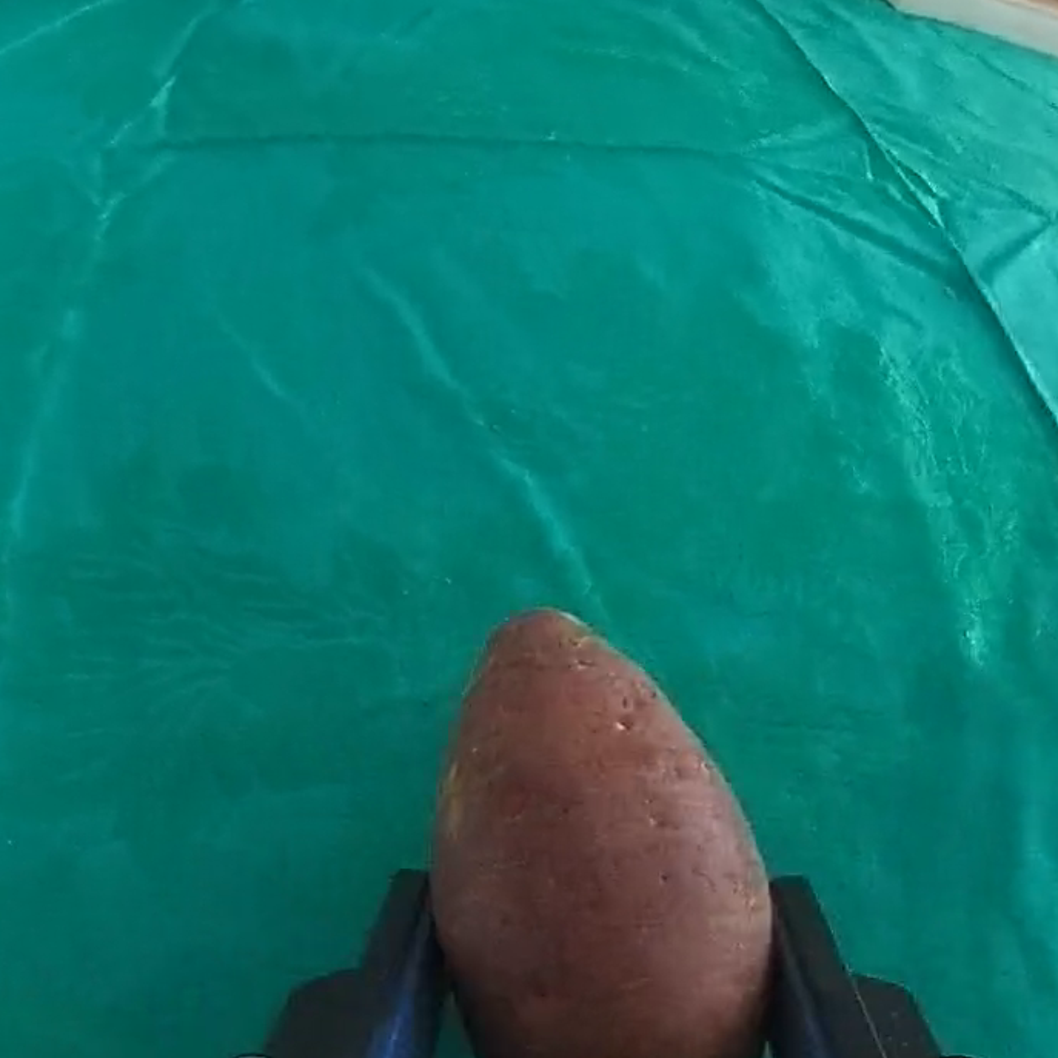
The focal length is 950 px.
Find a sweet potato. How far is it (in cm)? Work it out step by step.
Position in the image: (595, 877)
Opposite edges: (459, 1006), (769, 903)
Span in pixels = √((769 − 459)² + (1006 − 903)²) = 327 px
Real span ≈ 3.6 cm
Depth = focal length × real span / span in pixels = 950 × 3.6 / 327 = 10.5 cm
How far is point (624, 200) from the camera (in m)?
0.233
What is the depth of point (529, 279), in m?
0.208
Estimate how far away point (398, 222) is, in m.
0.212
